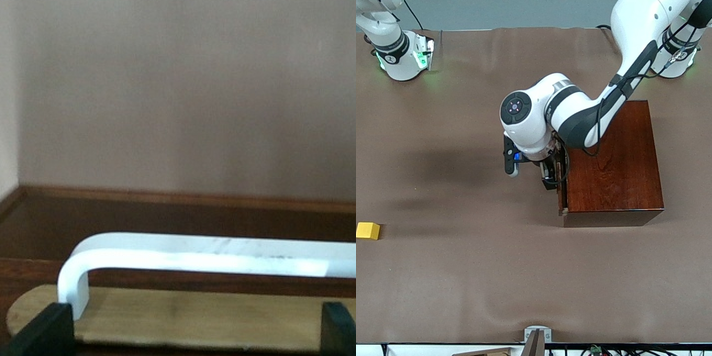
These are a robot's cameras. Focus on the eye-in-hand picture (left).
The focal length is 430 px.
the white bar handle at (285, 258) from gripper fingertips	2 inches
lateral correction for the pale wood plate at (308, 320)	Right
